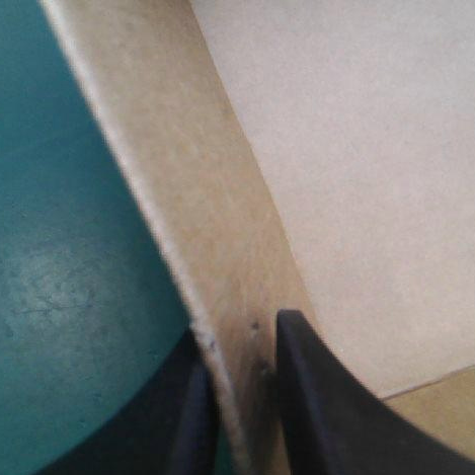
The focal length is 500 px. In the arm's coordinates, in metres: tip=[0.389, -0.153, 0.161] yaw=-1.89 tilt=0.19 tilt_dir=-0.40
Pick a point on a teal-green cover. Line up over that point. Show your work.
Teal-green cover: pixel (15, 254)
Going straight down, the gripper lands at: (249, 349)
Gap right in the picture ≈ -0.088 m
Gap up in the picture ≈ 0.007 m
Picture right, in the arm's axes = (cos(yaw), sin(yaw)) = (cos(-1.89), sin(-1.89)) = (-0.314, -0.949)
Picture up, in the arm's axes = (-sin(yaw), cos(yaw)) = (0.949, -0.314)
Move = gap right · picture right + gap up · picture up = -0.088 · (-0.314, -0.949) + 0.007 · (0.949, -0.314) = (0.034, 0.081) m
Target = tip + move = (0.389, -0.153) + (0.034, 0.081) = (0.423, -0.072) m
Length of the move = √(0.034² + 0.081²) = 0.088 m
Lined up already (within 0.02 m)? 0.088 ≥ 0.02, so no
